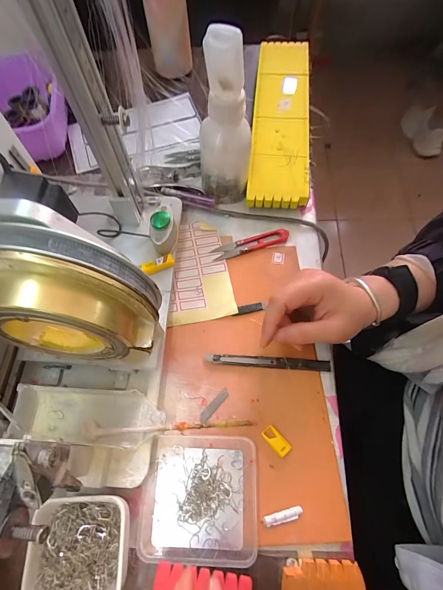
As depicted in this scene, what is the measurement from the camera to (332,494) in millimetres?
254

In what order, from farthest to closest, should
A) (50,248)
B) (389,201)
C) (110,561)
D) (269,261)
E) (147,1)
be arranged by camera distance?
(389,201) → (147,1) → (269,261) → (110,561) → (50,248)

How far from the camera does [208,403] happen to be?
0.980 feet

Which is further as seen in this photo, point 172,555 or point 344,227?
point 344,227

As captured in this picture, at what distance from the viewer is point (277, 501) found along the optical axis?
25.1 centimetres

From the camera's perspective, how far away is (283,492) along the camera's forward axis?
0.839 ft

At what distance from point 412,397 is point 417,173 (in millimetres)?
1329

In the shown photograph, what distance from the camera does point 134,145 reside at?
468 mm

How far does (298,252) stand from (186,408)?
0.236 meters

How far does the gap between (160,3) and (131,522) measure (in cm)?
66.0

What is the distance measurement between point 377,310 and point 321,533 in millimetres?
220

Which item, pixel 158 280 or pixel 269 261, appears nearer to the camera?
pixel 158 280

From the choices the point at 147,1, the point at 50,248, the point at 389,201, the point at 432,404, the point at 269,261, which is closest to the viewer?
the point at 50,248

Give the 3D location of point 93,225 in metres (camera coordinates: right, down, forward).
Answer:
(-0.164, -0.083, 0.388)

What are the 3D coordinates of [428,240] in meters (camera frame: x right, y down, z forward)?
(0.224, -0.054, 0.335)

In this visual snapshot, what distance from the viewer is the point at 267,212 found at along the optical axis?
411mm

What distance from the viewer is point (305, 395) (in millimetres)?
300

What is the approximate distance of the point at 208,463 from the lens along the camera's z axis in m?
0.268

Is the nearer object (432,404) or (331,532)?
(331,532)

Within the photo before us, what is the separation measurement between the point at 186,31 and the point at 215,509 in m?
0.653

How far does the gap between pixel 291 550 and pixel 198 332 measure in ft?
0.754

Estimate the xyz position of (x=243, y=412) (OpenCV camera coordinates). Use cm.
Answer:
(2.3, 12.7, 29.5)

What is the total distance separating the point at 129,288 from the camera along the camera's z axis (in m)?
0.170
